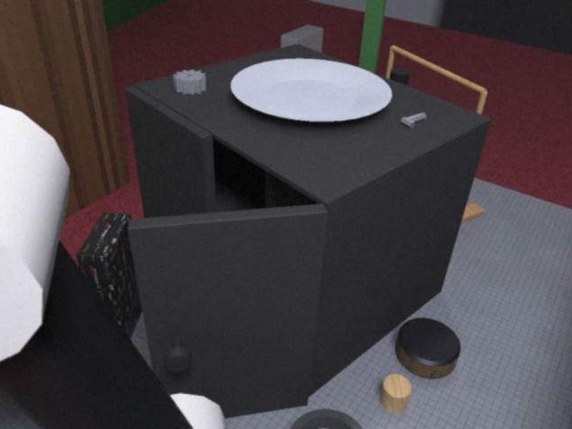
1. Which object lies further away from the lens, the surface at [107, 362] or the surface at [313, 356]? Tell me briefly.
Farther: the surface at [313, 356]
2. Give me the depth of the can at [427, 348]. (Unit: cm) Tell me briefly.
69.3 centimeters or so.
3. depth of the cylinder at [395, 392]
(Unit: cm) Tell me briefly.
Depth: 63.6 centimeters.
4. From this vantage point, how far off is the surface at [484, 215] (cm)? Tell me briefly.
I'd say 101.1 centimeters.
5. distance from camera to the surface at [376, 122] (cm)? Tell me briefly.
About 63.5 centimeters.
